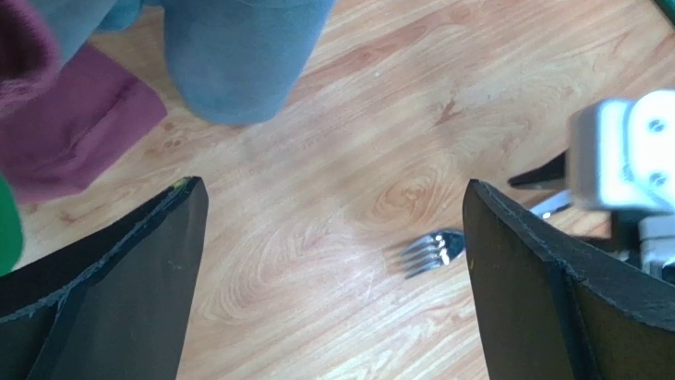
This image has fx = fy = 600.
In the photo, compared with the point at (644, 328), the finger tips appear higher.
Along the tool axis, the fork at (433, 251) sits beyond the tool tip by 12 cm.
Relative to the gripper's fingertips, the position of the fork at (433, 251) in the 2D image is lower.
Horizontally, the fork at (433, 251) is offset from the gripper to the right.
